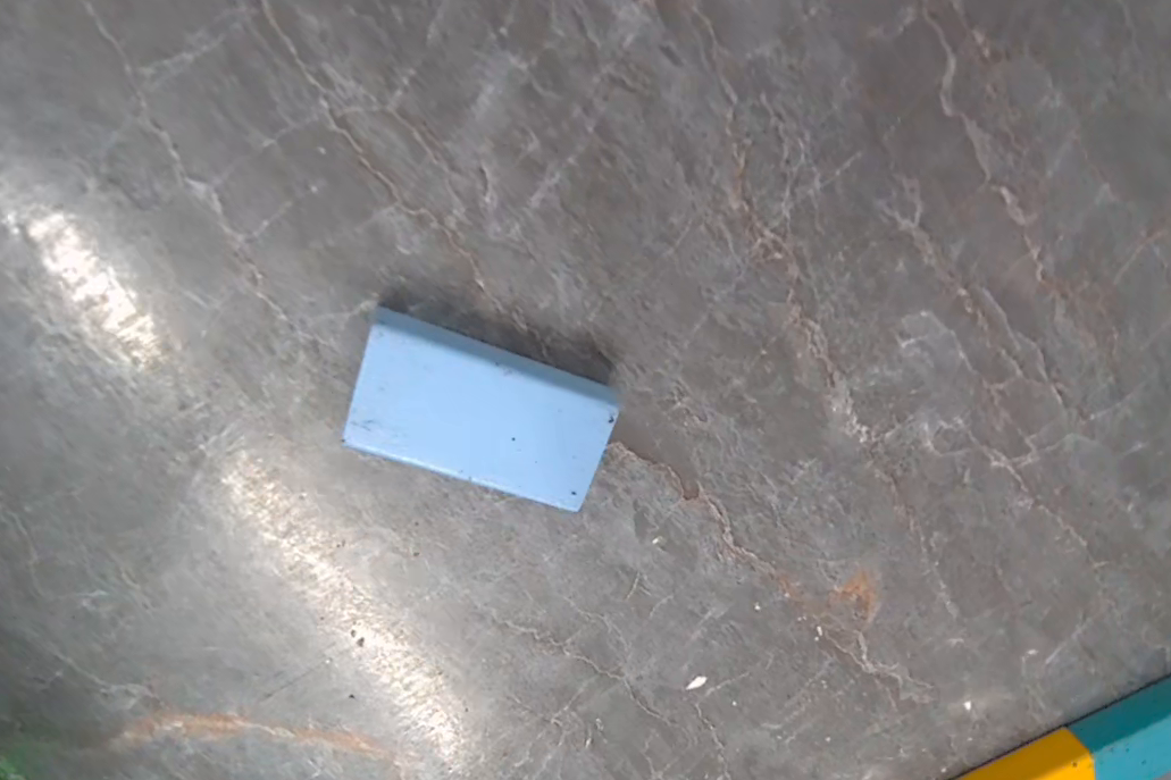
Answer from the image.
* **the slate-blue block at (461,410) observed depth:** 17.5cm
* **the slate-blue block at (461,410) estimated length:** 5.9cm
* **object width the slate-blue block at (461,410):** 3.0cm
